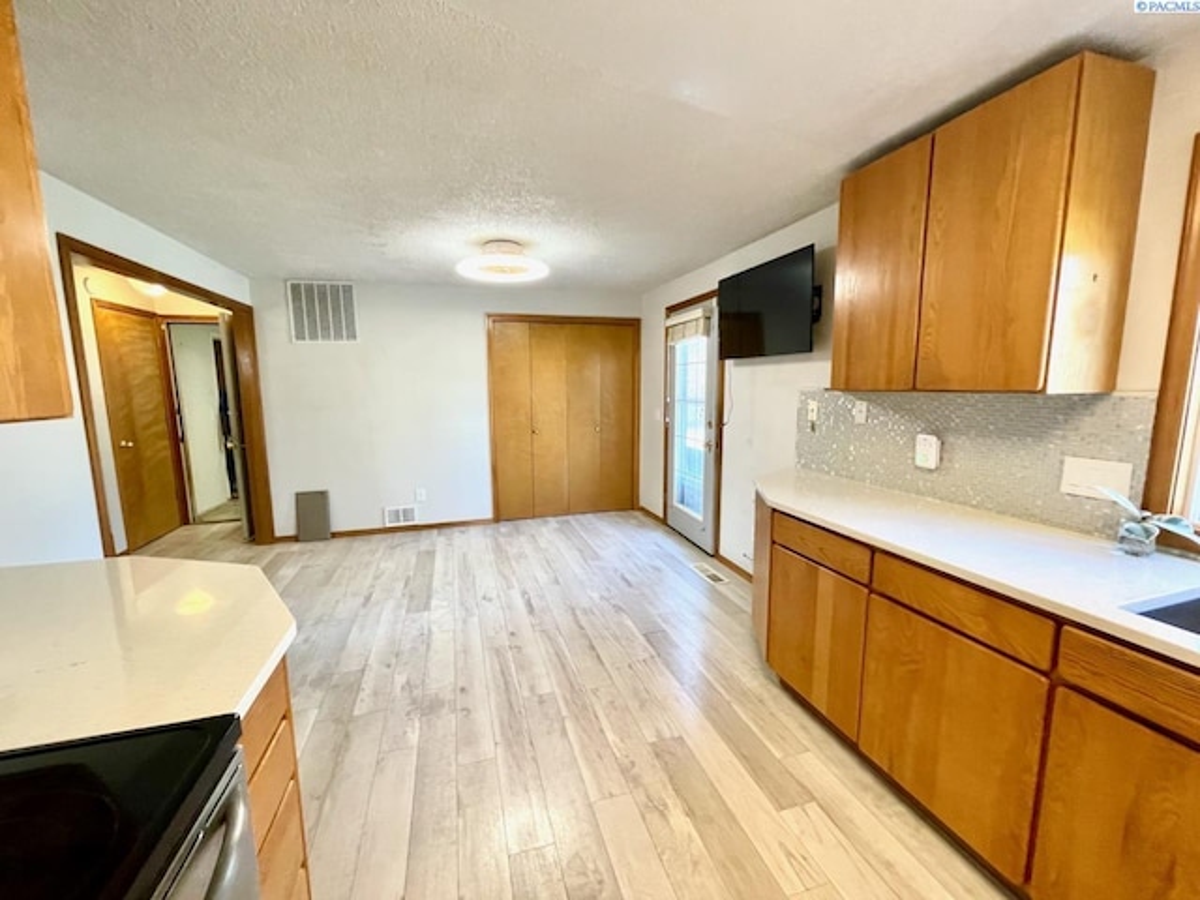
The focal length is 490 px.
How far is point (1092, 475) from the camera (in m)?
1.53
